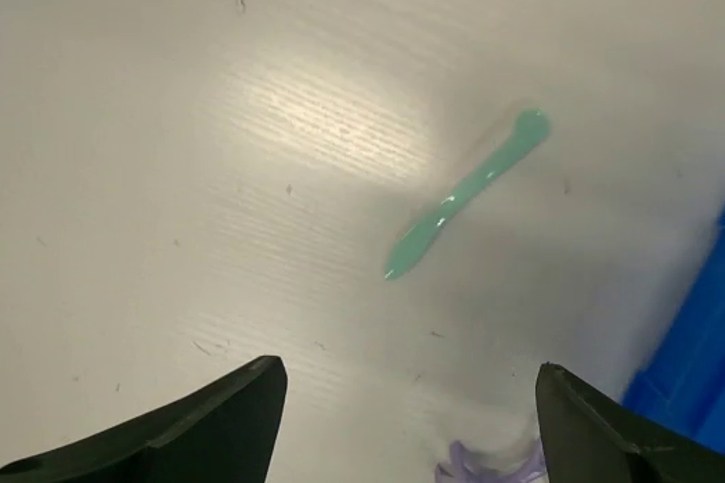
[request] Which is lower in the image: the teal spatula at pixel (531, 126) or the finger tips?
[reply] In the image, the finger tips appear lower than the teal spatula at pixel (531, 126).
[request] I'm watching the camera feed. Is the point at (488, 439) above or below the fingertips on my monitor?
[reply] The point at (488, 439) appears below the fingertips in the picture.
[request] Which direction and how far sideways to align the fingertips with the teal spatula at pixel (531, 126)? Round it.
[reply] 0.05m right or so.
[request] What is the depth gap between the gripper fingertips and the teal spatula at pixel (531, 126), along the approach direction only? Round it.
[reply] Something like 0.14m.
